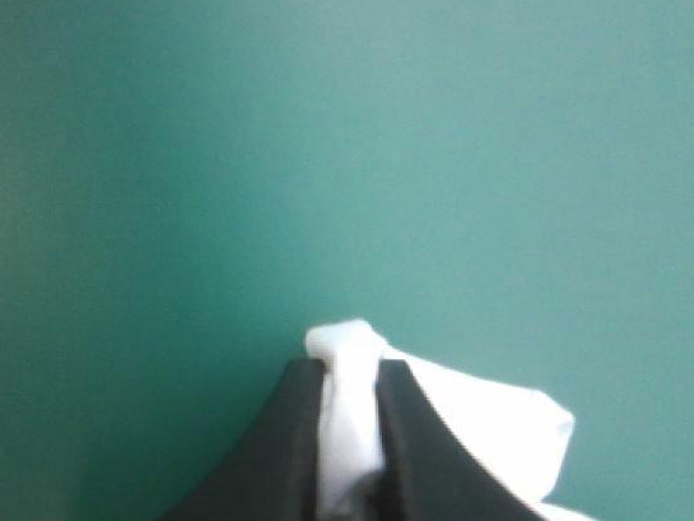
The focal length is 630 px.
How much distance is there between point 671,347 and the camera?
0.467 ft

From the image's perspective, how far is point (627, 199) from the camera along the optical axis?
0.476ft

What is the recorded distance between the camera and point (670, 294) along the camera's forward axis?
0.144 m

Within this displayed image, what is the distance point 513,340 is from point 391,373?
0.043 meters

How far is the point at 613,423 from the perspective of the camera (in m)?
0.140

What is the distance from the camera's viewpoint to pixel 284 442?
8.7cm

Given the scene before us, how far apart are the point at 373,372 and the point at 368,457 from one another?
0.058 ft

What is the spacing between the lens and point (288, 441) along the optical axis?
3.43 inches

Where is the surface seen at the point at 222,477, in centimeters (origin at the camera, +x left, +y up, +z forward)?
(1.5, -2.7, 7.9)

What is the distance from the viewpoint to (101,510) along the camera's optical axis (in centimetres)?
13.4

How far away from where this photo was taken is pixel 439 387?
0.452ft

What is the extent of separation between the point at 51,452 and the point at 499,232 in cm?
10.8

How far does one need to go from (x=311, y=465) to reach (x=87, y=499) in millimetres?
68

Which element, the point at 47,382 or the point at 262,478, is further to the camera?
the point at 47,382

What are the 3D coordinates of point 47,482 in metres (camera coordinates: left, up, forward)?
(0.063, -0.046, 0.135)

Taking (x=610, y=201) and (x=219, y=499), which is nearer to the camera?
(x=219, y=499)

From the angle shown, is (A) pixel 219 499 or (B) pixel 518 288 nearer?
(A) pixel 219 499

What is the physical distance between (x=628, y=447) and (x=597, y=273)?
38 mm

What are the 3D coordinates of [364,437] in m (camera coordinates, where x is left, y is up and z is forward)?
(-0.003, -0.029, 0.105)

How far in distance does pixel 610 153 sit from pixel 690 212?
0.023 m

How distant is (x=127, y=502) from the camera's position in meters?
0.134
